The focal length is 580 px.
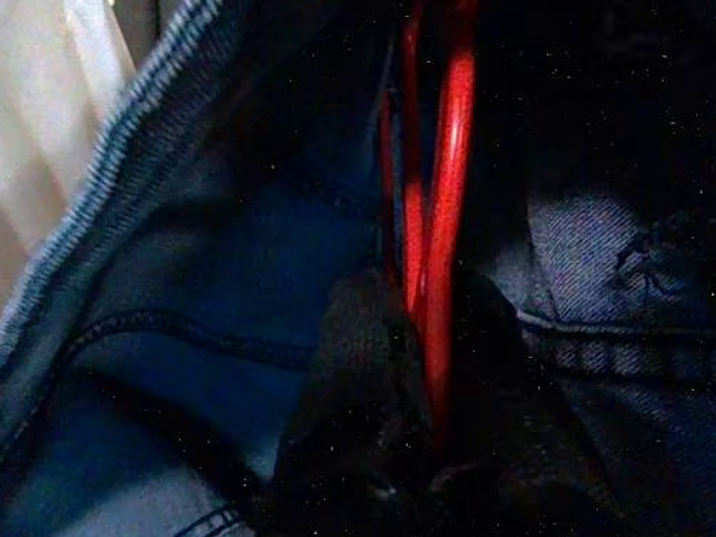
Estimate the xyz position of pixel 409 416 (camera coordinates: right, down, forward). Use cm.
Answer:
(0.5, 1.5, 6.0)

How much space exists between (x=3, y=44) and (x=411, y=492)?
1.291 feet

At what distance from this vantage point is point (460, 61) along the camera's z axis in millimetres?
58

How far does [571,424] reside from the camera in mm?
60

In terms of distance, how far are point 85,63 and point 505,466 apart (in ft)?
1.40

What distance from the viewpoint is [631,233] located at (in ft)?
0.33

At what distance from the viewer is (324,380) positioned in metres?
0.06

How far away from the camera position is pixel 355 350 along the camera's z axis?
0.07m

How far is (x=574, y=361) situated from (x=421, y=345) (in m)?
0.05

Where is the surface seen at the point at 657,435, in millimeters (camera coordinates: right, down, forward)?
(49, 27, 94)

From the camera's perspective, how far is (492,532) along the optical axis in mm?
55

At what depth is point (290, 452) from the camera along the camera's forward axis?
0.06m

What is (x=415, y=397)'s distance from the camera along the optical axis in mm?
61

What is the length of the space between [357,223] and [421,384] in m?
0.06

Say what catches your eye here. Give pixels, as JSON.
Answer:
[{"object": "red hanger", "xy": [438, 235]}]
